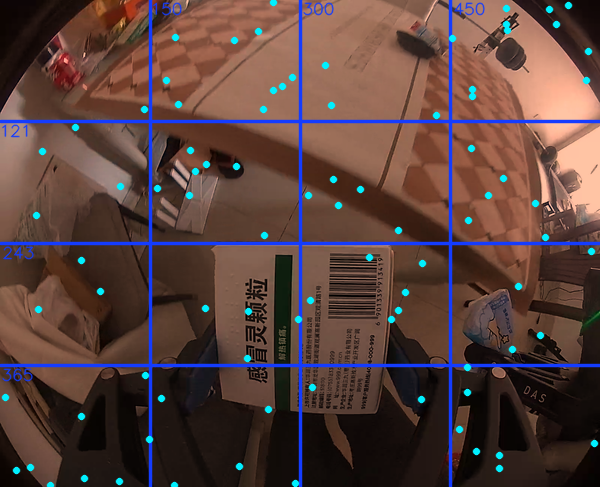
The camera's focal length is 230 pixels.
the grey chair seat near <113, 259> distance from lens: 17.3 in.
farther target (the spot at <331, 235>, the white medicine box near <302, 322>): The spot at <331, 235>.
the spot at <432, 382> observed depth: 2.6 in.
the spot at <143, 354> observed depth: 17.6 in.
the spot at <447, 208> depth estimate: 9.2 in.
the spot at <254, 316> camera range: 3.7 in.
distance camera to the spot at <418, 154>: 9.4 in.
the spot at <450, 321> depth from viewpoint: 38.3 in.
